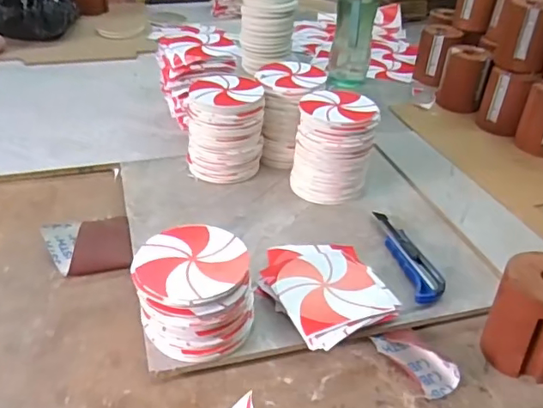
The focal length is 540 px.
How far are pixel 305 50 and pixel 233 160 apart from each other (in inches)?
21.51

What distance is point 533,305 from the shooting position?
0.478m

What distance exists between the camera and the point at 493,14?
102.9cm

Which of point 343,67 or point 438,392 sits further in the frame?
point 343,67

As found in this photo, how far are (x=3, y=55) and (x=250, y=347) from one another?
87.2cm

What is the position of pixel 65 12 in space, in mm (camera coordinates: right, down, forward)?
(-437, -406, 1150)

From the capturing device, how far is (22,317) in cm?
56.6

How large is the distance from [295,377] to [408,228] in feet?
0.900

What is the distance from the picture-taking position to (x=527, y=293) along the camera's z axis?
18.92 inches

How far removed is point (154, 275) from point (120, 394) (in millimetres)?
123

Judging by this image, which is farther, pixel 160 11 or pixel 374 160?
pixel 160 11

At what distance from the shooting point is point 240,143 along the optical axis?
73.5 centimetres

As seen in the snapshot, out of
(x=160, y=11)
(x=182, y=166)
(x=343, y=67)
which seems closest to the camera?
(x=182, y=166)

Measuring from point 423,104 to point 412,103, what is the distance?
0.066ft

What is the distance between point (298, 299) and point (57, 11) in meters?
0.918

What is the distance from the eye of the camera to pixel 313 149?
697 millimetres

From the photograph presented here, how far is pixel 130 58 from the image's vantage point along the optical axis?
112.1 centimetres

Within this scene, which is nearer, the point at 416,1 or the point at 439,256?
the point at 439,256

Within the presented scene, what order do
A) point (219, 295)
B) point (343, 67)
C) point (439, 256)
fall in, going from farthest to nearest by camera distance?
point (343, 67) → point (439, 256) → point (219, 295)

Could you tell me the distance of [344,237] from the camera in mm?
669

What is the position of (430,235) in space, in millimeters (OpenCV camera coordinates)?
(199, 40, 686)

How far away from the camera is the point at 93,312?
57.4cm

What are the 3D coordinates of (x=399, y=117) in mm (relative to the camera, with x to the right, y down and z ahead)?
(227, -154, 974)
